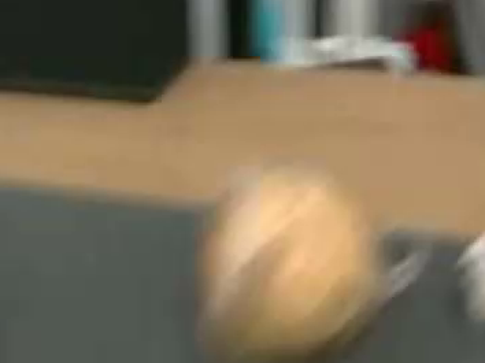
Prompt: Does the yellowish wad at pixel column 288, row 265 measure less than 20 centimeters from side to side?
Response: yes

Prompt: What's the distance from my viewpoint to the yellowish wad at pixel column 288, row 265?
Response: The yellowish wad at pixel column 288, row 265 is at a depth of 29.0 centimeters.

